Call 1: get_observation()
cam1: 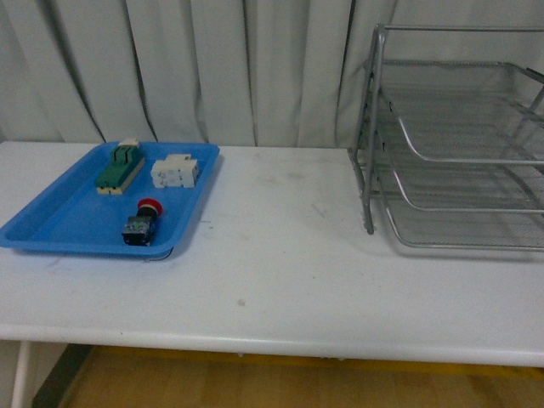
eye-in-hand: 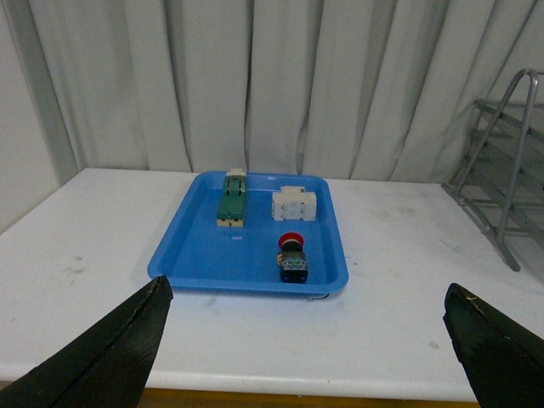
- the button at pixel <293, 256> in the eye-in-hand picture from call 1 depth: 462 mm
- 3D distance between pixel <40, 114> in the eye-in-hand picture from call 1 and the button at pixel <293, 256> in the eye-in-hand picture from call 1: 543 mm
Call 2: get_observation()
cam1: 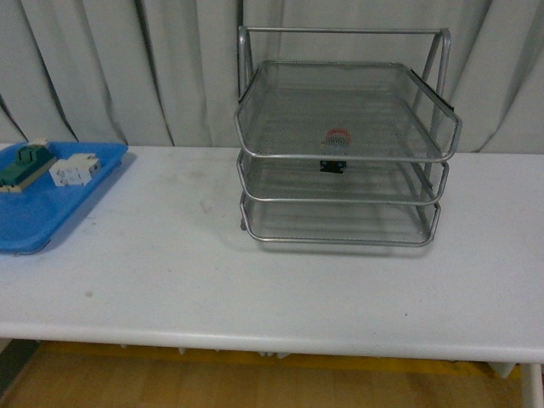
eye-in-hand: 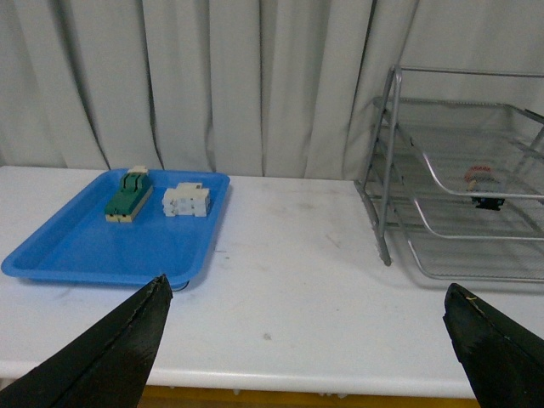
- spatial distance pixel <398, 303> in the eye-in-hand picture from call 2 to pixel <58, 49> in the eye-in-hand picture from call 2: 715 mm
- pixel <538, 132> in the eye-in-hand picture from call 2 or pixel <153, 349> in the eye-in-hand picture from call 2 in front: Pixel <153, 349> in the eye-in-hand picture from call 2
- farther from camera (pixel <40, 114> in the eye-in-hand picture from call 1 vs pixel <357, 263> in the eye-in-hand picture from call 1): Pixel <40, 114> in the eye-in-hand picture from call 1
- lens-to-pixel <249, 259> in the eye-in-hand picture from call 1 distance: 507 mm
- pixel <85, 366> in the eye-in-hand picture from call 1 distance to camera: 65 mm
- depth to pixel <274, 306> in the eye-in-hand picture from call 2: 435 mm
